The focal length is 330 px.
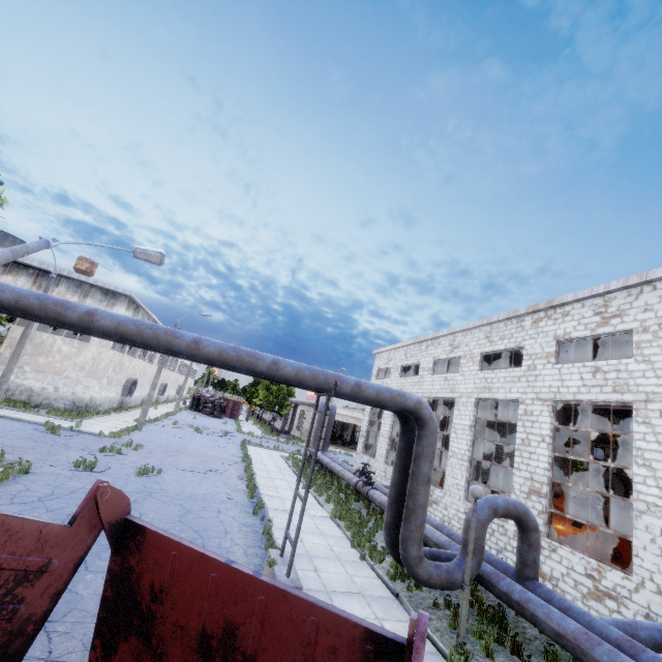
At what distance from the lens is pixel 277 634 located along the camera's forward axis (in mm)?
2711

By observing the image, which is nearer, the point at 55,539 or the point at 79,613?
the point at 55,539

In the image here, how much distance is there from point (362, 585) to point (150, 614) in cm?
799

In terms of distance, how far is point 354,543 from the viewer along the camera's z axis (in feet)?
39.0

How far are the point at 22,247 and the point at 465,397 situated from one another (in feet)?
62.7

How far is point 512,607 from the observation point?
8.13 meters

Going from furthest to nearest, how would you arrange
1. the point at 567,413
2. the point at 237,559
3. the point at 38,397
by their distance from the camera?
the point at 567,413
the point at 38,397
the point at 237,559

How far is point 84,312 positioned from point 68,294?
2450 cm

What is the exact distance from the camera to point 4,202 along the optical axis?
12188 millimetres

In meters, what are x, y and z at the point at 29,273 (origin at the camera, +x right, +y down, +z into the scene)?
(-23.20, -4.42, 25.47)

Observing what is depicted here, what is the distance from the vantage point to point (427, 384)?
73.6ft

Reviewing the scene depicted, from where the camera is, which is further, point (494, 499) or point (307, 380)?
point (494, 499)

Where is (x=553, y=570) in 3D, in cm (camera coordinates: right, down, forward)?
(783, 842, 1163)

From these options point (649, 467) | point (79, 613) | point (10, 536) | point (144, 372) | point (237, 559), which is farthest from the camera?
point (144, 372)

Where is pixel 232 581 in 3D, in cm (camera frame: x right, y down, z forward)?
(-87, 220, 290)

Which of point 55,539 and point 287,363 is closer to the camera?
point 55,539

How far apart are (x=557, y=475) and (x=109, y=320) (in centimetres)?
3682

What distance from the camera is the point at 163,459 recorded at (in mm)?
18078

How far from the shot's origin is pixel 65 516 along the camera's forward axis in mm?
9188

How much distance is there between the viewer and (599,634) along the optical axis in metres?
7.20

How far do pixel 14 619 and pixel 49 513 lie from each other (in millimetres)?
8841

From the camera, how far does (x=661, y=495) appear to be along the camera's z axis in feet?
31.2

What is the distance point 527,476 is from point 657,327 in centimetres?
720
